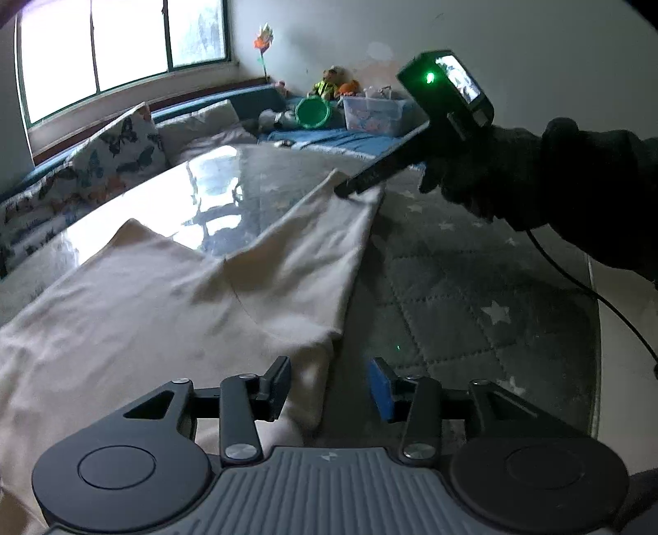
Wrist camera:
<question>Find the real distance, not the image one, between the cream garment @ (173, 296) and the table @ (473, 288). Give it in centimetres. Leave out the unit.</question>
<answer>23.9</answer>
<question>Find the real distance, not the image one, between the spot at pixel (149, 215) and the spot at pixel (154, 357). Give it in centimetres. Leave out the unit.</question>
<answer>26.7</answer>
<question>Find the real distance, not the image one, between the spot at pixel (334, 111) and the spot at pixel (150, 95). Give it in centimetres. Leave out the unit.</question>
<answer>155.7</answer>
